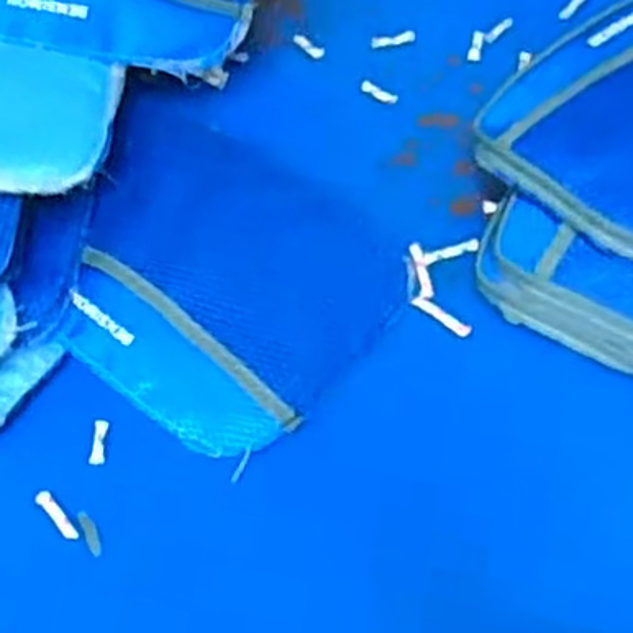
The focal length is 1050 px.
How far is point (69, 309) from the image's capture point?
474 millimetres

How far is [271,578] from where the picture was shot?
0.43 meters

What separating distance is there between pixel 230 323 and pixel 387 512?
0.360 feet

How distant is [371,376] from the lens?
0.48m

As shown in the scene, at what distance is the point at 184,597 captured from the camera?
42.1 cm

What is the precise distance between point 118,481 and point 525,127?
248 millimetres

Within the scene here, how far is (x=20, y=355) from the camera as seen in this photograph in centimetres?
46.1

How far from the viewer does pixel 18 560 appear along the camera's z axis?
41.8cm

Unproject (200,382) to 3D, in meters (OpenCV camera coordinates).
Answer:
(-0.051, 0.030, 0.463)

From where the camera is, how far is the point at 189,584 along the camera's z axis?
1.391ft

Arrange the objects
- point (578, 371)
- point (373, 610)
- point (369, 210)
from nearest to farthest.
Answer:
1. point (373, 610)
2. point (578, 371)
3. point (369, 210)

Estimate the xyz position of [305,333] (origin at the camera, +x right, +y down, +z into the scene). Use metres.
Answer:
(-0.005, 0.008, 0.484)

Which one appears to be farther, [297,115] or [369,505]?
[297,115]

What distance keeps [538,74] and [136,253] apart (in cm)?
21.5

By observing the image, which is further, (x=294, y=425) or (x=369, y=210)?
(x=369, y=210)

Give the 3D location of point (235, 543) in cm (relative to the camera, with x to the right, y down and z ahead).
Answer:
(-3.4, 9.5, 43.4)

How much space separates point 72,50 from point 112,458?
0.21 m

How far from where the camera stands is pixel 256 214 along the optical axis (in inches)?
20.51

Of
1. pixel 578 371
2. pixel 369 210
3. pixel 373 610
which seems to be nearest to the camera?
pixel 373 610

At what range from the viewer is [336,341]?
1.585ft

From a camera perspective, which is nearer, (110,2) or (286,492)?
(286,492)

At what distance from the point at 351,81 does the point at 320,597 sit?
11.92 inches

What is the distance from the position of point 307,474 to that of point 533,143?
0.18 meters
